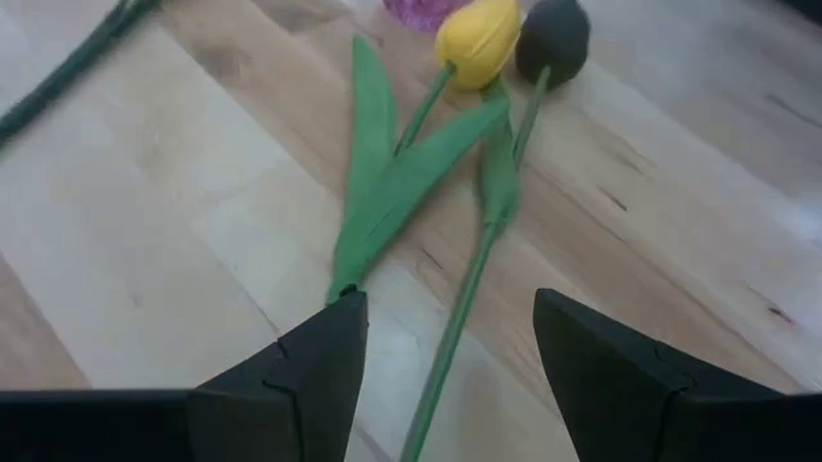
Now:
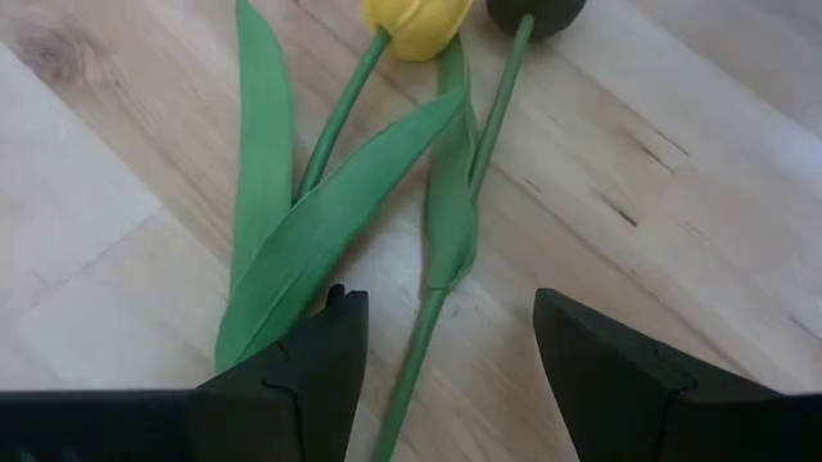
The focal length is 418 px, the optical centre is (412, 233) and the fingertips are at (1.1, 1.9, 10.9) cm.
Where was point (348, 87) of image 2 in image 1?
[426, 99]
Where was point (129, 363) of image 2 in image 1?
[269, 258]
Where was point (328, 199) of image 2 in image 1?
[421, 154]
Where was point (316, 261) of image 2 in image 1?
[406, 198]
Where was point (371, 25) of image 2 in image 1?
[442, 60]
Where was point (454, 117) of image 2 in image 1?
[497, 122]
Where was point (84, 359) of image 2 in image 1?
[237, 251]
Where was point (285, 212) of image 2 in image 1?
[391, 161]
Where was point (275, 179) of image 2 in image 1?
[382, 142]
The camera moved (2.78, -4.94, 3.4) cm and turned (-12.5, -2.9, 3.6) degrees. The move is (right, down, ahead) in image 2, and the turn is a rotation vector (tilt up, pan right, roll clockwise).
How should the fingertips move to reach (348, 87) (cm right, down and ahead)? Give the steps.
Match in image 1: (426, 99)
Lens distortion: small
Corrected for the turn = (426, 99) rotated by (12.5, 2.9, -3.6) degrees = (437, -13)
Parallax in y = -13 - 87 = -100 px
Pixels from centre = -13 - 233 = -246 px
Depth = (focal length * move down - pixels from centre * move ahead) / parallax = (418 * (-4.94) - (-246) * 3.4) / (-100) = (-2064.92 - (-836.4)) / (-100) = -1228.52 / (-100) = 12.3 cm
Right of the camera = (x - centre x) * depth / focal length = (348 - 412) * 12.3 / 418 = -1.9 cm
Down from the camera = (y - centre y) * depth / focal length = (87 - 233) * 12.3 / 418 = -4.3 cm
Offset = (right, down, depth) - fingertips = (-1.9, -4.3, 12.3) - (1.1, 1.9, 10.9) = (-3.0, -6.2, 1.4) cm
Between the fingers? no
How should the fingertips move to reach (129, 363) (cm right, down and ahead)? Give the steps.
Match in image 1: (269, 258)
Lens distortion: small
Corrected for the turn = (269, 258) rotated by (12.5, 2.9, -3.6) degrees = (290, 175)
Parallax in y = 175 - 363 = -188 px
Pixels from centre = 175 - 233 = -58 px
Depth = (focal length * move down - pixels from centre * move ahead) / parallax = (418 * (-4.94) - (-58) * 3.4) / (-188) = (-2064.92 - (-197.2)) / (-188) = -1867.72 / (-188) = 9.9 cm
Right of the camera = (x - centre x) * depth / focal length = (129 - 412) * 9.9 / 418 = -6.7 cm
Down from the camera = (y - centre y) * depth / focal length = (363 - 233) * 9.9 / 418 = 3.1 cm
Offset = (right, down, depth) - fingertips = (-6.7, 3.1, 9.9) - (1.1, 1.9, 10.9) = (-7.8, 1.2, -1.0) cm
Between the fingers? no
